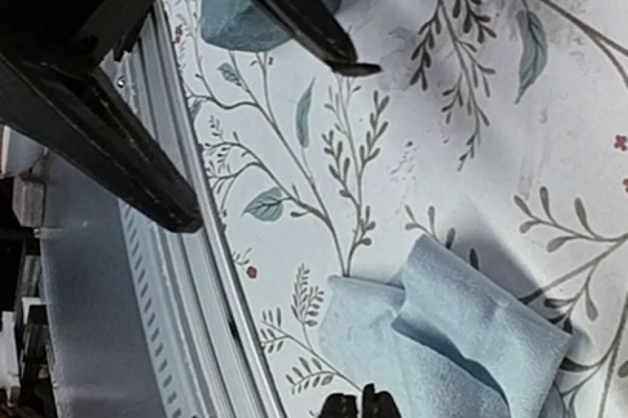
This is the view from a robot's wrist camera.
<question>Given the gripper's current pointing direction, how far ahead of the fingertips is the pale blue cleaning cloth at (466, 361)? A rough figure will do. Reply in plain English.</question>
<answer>0.03 meters or so.</answer>
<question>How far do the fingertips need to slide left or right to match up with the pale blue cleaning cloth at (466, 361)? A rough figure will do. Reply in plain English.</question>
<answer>Something like 0.03 meters right.</answer>
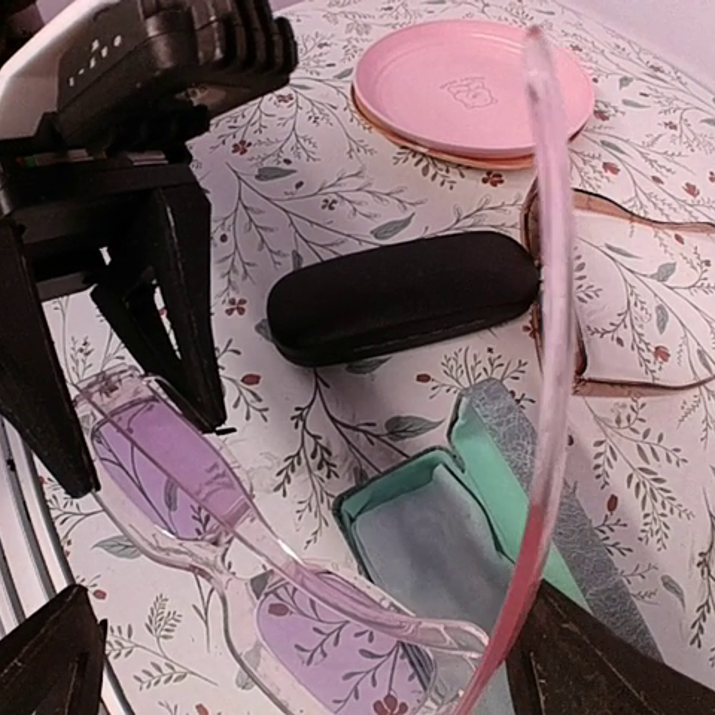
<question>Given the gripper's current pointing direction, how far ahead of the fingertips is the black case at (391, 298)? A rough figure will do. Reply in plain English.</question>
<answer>0.19 meters or so.</answer>
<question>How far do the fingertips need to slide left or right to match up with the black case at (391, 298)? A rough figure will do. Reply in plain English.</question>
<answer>Something like 0.05 meters right.</answer>
